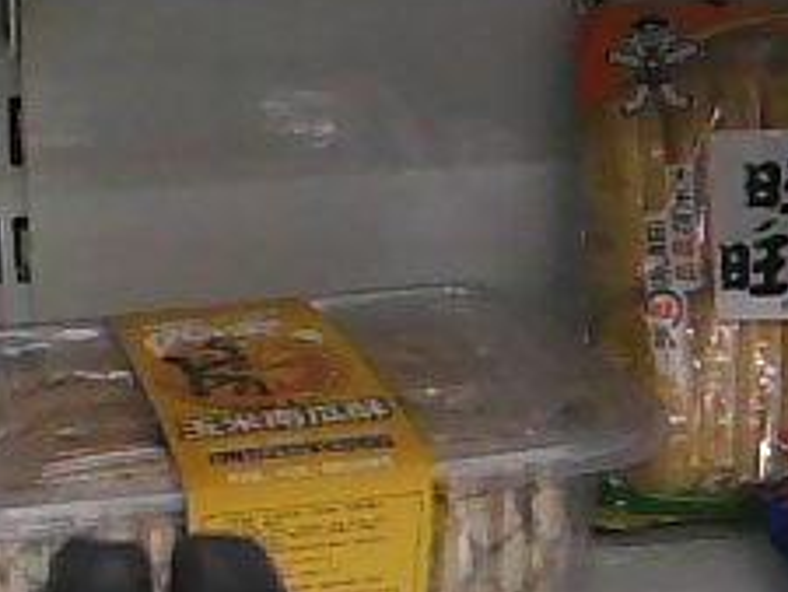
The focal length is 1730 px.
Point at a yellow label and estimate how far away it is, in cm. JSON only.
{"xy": [299, 453], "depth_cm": 50.3}
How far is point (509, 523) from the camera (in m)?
0.520
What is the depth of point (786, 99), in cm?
64.9
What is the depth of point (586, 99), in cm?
66.6
